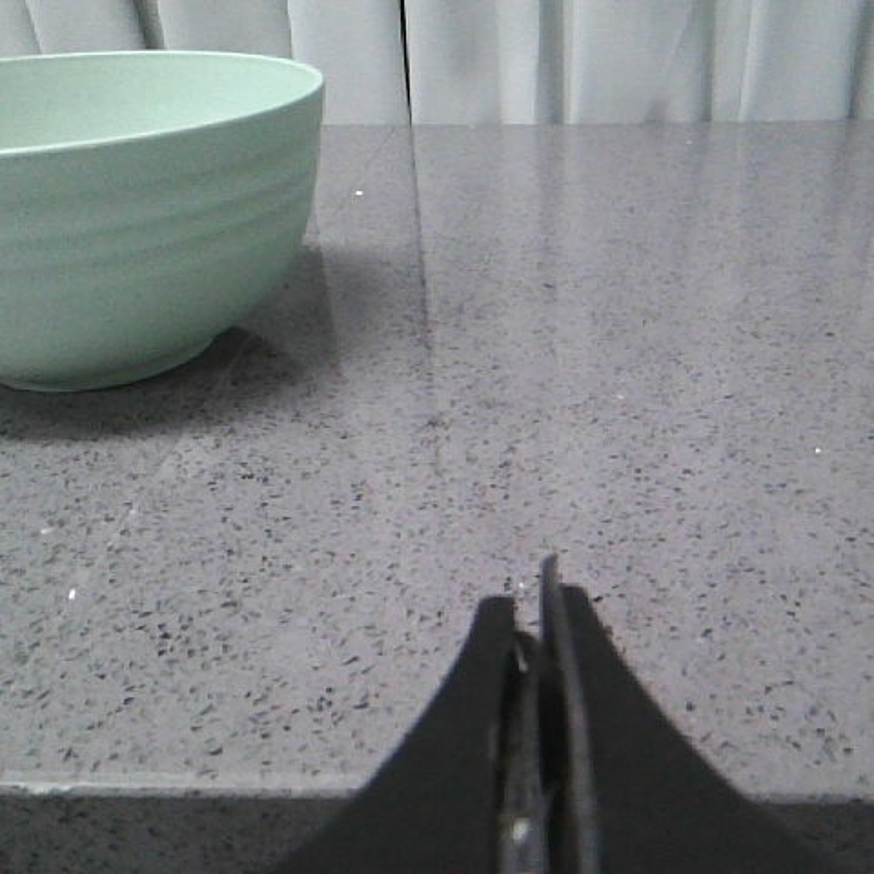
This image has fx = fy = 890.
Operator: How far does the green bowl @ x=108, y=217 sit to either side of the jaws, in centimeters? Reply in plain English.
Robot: That's 12.2 centimeters to the left.
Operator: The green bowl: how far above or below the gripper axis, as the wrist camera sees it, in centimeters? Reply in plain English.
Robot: Offset is 3.3 centimeters up.
